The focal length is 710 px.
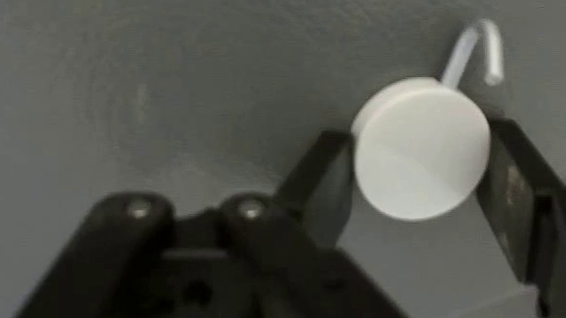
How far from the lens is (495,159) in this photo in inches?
6.06

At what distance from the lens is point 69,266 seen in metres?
0.108

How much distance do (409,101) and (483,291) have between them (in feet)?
0.209

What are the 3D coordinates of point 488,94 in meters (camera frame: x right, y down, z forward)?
(0.049, -0.015, 0.167)

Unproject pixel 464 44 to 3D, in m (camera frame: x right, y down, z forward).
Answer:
(0.040, -0.026, 0.156)

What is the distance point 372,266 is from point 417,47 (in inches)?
2.82

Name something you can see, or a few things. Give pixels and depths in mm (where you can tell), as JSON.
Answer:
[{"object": "small white round hook", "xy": [421, 156], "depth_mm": 163}, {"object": "thin bent wire", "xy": [492, 45]}]

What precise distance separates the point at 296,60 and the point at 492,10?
0.151 ft

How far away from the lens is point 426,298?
189mm

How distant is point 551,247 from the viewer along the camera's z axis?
12.4cm

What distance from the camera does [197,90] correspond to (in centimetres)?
15.4

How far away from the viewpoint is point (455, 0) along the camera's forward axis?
154 mm

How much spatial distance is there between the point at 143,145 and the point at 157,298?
0.061 metres

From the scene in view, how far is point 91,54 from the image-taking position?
0.146m

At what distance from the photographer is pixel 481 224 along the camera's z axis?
182mm

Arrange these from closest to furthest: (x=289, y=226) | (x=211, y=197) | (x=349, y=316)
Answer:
(x=349, y=316) → (x=289, y=226) → (x=211, y=197)

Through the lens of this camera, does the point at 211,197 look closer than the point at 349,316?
No

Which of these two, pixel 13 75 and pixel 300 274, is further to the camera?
pixel 13 75
